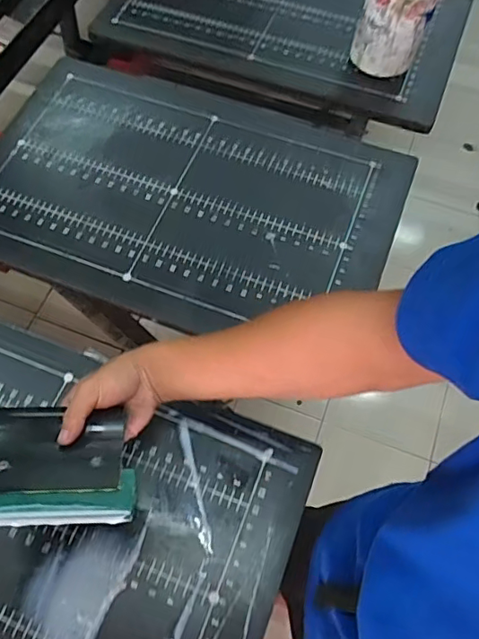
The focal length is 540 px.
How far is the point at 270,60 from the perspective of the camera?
3.282 ft

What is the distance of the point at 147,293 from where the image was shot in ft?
2.34

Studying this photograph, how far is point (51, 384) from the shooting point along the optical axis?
0.63 metres

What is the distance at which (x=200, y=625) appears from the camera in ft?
1.68

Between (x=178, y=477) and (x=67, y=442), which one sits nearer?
(x=67, y=442)

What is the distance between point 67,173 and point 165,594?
60.7cm

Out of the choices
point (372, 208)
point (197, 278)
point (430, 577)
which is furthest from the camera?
point (372, 208)

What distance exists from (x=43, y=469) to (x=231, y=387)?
19.0 cm

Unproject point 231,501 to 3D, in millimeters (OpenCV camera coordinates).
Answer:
(-10, 201, 581)

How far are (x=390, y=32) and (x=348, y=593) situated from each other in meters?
0.82

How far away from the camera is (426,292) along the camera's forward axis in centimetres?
39.8

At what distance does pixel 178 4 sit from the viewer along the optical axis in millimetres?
1078

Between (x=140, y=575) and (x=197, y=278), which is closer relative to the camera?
(x=140, y=575)

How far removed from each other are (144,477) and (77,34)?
80.89 inches

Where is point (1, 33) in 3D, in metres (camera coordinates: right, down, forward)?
(-0.405, -0.474, 0.925)

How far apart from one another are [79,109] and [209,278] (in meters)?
0.39

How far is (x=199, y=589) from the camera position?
20.84 inches

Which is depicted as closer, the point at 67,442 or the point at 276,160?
the point at 67,442

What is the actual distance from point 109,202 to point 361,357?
1.656ft

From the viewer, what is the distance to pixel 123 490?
45.8 centimetres

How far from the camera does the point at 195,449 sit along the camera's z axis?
0.61m

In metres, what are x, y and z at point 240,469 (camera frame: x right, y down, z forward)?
(-0.001, 0.172, 0.602)

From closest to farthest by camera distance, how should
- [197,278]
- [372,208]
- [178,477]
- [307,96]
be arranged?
[178,477] < [197,278] < [372,208] < [307,96]
